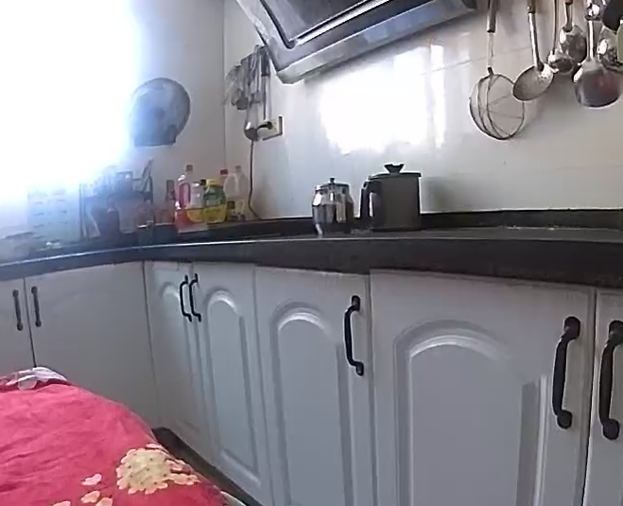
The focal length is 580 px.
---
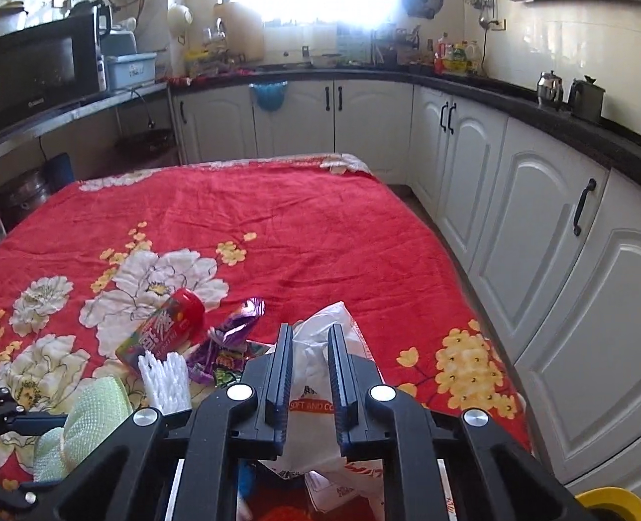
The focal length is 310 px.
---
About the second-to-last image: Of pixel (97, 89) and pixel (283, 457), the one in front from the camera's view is pixel (283, 457).
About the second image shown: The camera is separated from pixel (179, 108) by 1.4 meters.
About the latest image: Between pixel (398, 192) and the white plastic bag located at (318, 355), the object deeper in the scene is pixel (398, 192).
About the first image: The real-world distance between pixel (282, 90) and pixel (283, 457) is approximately 1.5 meters.
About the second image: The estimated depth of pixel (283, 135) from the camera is 1.5 meters.
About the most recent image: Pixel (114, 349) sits 0.2 meters from the camera.
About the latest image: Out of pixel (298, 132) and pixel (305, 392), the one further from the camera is pixel (298, 132).
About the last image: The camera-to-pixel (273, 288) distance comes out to 0.3 meters.
